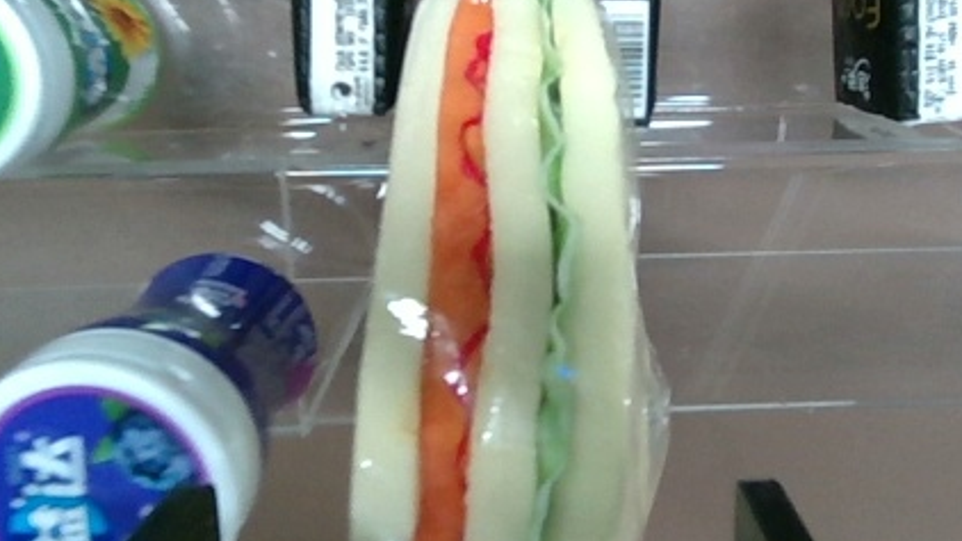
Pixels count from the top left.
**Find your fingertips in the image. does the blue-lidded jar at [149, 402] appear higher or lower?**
higher

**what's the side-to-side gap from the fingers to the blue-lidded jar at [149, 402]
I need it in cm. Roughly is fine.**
left: 6

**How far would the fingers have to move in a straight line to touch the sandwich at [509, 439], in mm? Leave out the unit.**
10

